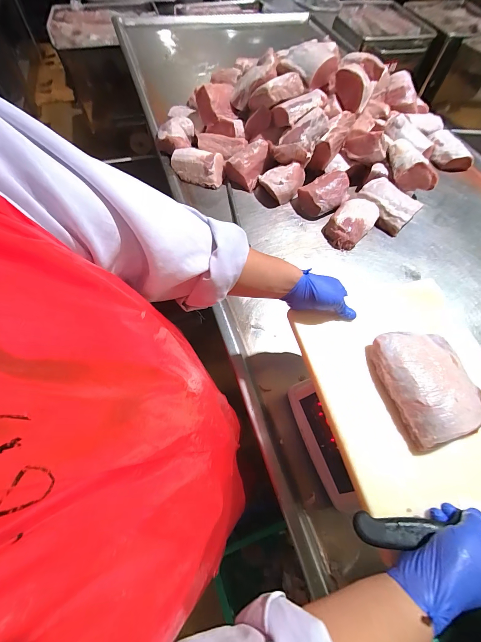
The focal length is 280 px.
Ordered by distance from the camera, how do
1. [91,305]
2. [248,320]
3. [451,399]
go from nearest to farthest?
[91,305] < [451,399] < [248,320]

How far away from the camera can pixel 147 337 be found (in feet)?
0.830

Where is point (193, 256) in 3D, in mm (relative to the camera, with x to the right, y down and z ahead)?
(-59, -80, 352)

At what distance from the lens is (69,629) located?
0.465 feet

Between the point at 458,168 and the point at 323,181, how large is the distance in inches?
24.17

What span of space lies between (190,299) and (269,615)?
0.344 m

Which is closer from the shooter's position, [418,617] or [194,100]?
[418,617]

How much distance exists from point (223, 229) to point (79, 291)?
221 millimetres

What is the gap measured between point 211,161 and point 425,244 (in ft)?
2.315

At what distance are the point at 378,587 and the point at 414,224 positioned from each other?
0.954 metres

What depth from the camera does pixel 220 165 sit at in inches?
36.39

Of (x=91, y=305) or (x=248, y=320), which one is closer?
(x=91, y=305)

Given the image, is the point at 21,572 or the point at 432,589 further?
the point at 432,589

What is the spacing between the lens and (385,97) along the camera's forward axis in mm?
1231

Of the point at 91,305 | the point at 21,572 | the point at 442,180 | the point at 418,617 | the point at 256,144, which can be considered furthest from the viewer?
the point at 442,180

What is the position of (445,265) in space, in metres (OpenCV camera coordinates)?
(0.599, -0.161, 0.831)

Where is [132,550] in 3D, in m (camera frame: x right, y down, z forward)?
(-0.070, 0.150, 0.185)

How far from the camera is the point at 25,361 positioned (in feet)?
0.517

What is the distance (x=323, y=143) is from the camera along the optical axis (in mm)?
867

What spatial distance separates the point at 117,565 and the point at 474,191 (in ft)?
4.676

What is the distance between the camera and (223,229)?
1.234 feet

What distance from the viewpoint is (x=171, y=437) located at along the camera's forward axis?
0.760ft

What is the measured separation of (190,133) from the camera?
984 millimetres
